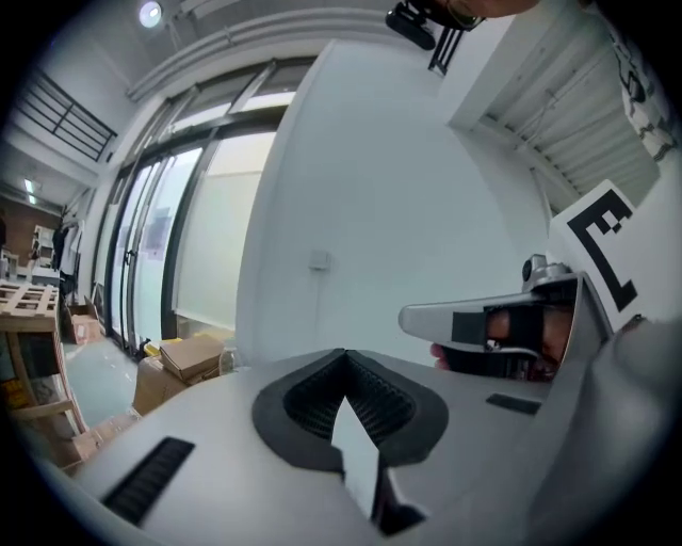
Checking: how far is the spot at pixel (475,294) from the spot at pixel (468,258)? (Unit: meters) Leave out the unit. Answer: 0.20
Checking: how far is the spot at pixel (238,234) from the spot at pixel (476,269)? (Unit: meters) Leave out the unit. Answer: 1.54
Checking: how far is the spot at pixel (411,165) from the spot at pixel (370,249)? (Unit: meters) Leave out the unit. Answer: 0.56
